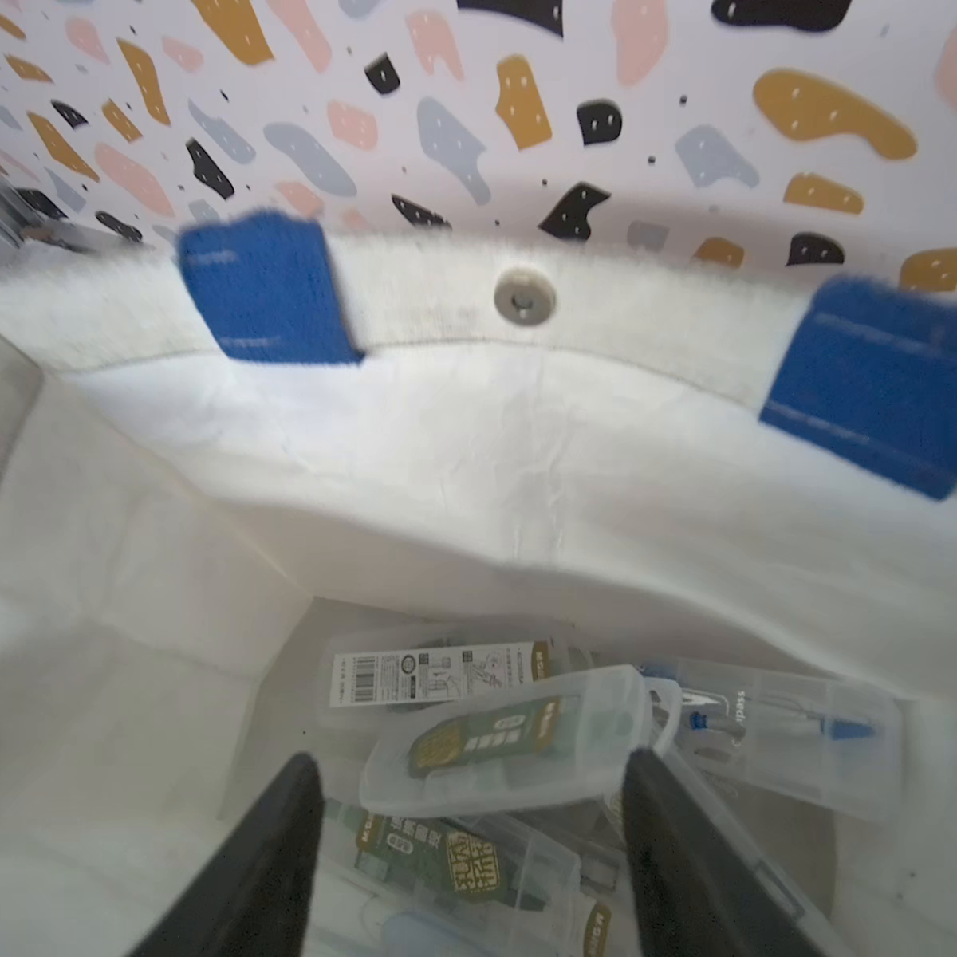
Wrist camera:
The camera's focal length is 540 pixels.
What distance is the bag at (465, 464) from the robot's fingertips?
0.102 m

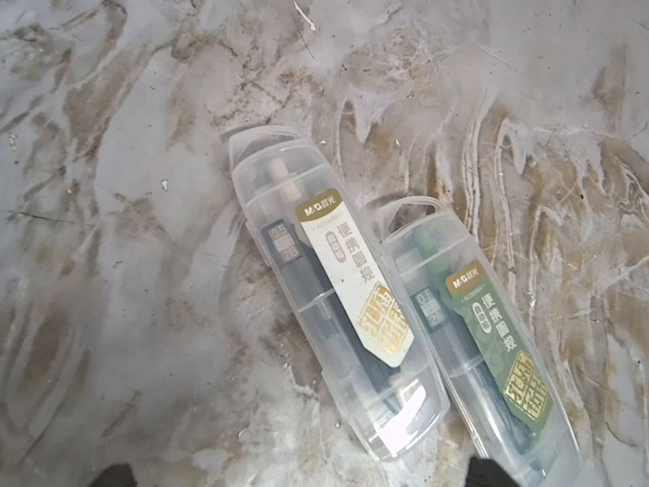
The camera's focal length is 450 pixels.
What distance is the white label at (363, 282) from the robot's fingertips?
0.098 m

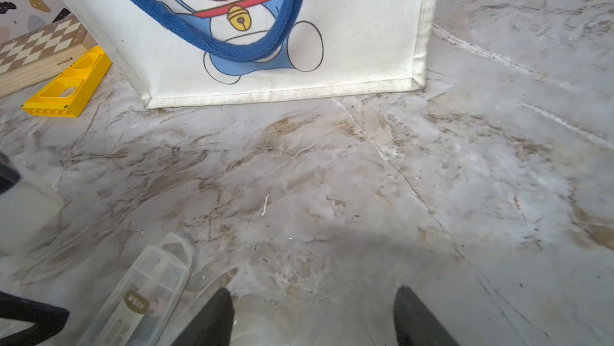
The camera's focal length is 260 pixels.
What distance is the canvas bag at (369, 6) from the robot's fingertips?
0.190 m

